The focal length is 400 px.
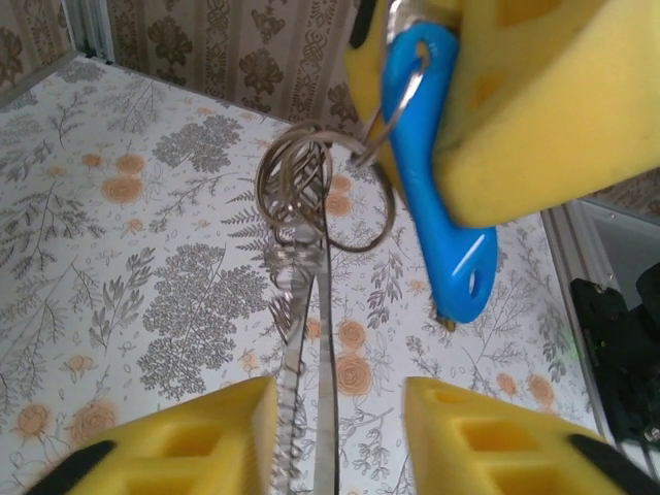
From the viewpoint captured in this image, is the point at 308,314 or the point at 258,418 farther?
the point at 308,314

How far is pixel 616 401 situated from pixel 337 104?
1.717 feet

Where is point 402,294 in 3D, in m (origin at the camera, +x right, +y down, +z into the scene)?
(0.075, 0.050, 0.436)

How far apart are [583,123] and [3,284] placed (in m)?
0.418

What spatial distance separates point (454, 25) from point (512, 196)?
28mm

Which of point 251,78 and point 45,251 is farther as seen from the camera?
point 251,78

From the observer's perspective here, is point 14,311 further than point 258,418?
Yes

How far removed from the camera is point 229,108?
1.858 feet

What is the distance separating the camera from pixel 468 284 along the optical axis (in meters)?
0.069

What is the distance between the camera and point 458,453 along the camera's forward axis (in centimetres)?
6.0

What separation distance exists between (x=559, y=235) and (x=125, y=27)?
712 mm

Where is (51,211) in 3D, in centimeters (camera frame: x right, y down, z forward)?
(-27.5, -3.5, 38.7)

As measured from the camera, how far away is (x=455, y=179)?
0.188ft

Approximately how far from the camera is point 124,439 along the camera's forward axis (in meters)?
0.065

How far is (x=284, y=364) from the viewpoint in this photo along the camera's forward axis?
0.346m

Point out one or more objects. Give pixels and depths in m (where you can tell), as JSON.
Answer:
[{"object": "strap", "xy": [326, 371]}, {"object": "key", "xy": [443, 217], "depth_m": 0.061}]

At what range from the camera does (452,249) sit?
63 millimetres

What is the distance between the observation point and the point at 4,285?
33.1 centimetres
